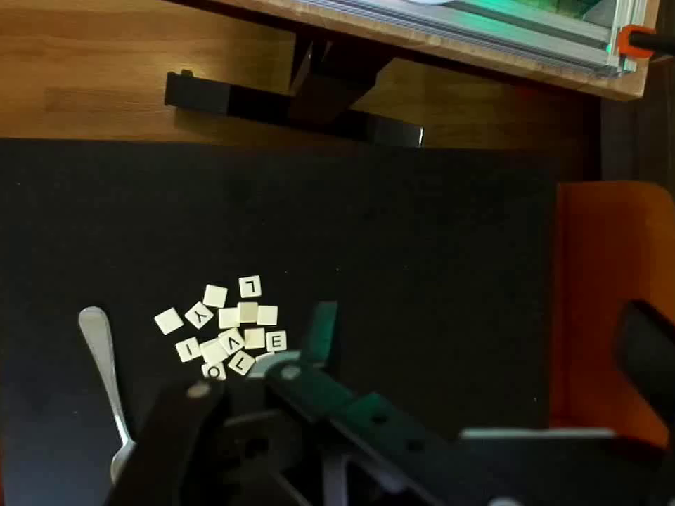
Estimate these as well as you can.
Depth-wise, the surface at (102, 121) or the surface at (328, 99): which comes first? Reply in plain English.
The surface at (328, 99) is closer.
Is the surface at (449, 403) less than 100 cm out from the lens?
Yep.
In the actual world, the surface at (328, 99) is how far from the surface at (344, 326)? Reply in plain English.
52.7 cm or so.
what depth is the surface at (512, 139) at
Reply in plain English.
It's about 144.5 cm away.
